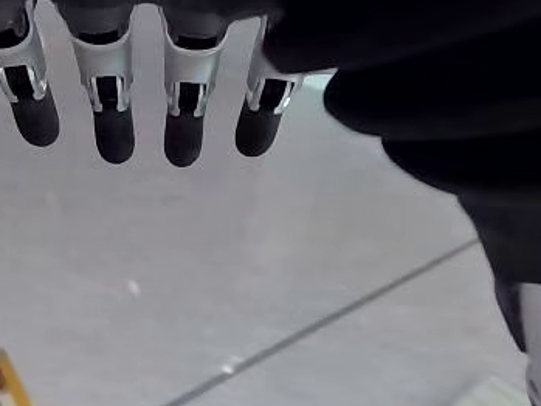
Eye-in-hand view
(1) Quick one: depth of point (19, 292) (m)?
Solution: Point (19, 292) sits about 0.697 meters away.
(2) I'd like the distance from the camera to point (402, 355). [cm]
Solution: Depth: 77.7 centimeters.
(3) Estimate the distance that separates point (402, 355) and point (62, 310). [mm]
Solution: Best guess: 543 millimeters.
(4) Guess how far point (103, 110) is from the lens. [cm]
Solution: It's roughly 16.9 centimeters from the lens.
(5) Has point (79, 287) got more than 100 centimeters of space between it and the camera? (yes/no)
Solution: no
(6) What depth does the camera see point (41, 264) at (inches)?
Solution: Its depth is about 30.0 inches.
